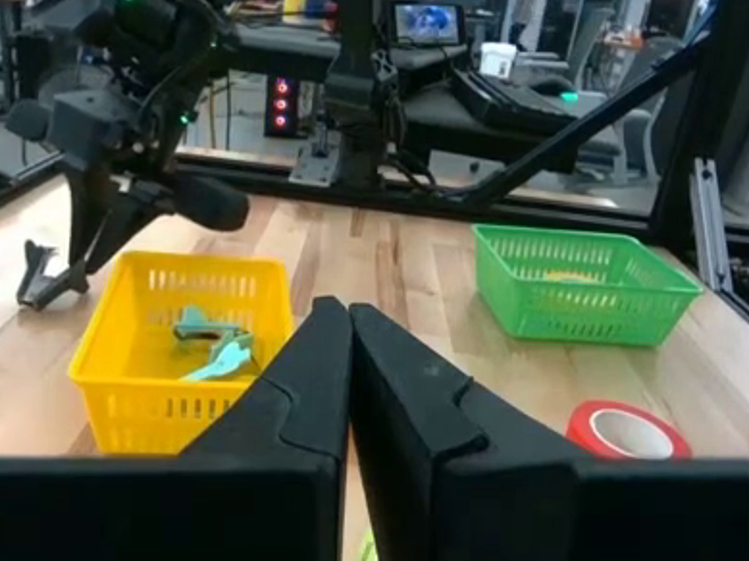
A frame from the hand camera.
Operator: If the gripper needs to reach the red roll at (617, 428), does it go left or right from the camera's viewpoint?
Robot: right
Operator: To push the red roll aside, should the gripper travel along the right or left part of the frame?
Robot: right
